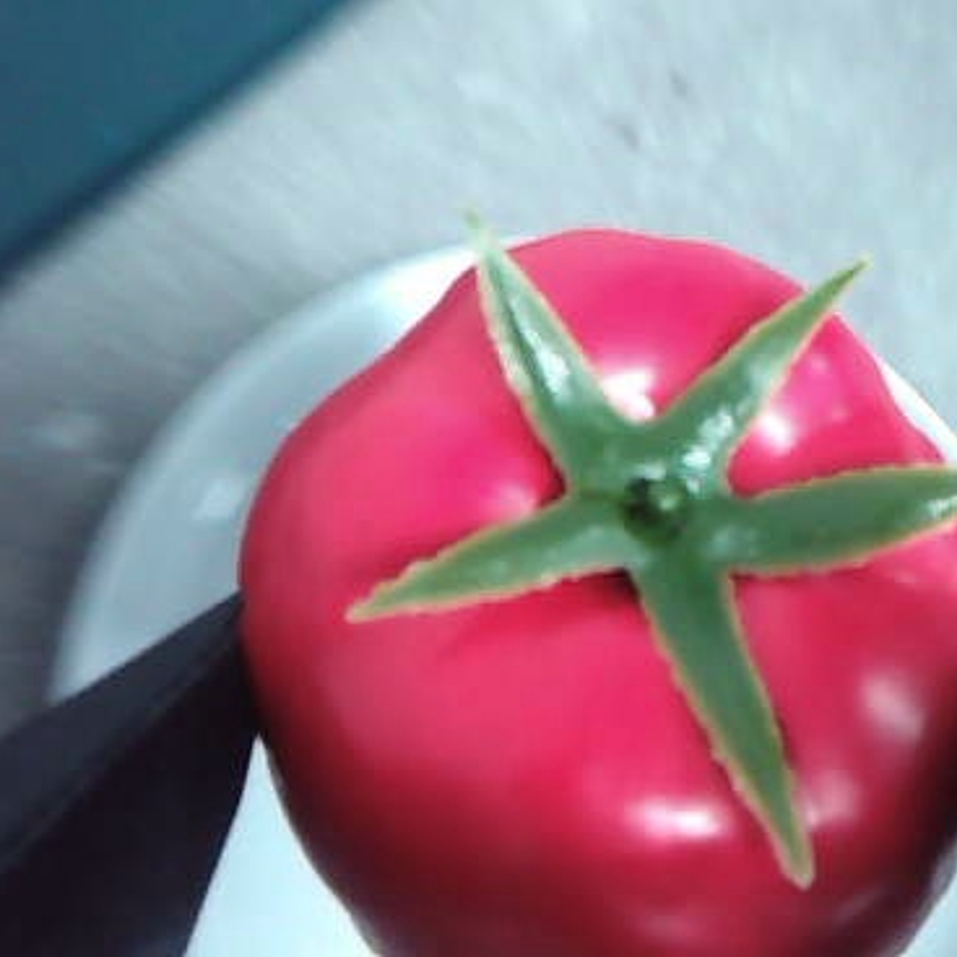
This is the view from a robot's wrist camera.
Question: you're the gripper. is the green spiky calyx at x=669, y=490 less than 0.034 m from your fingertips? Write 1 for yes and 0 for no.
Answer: 1

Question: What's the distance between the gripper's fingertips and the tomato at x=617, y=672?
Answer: About 0.7 in from the tomato at x=617, y=672.

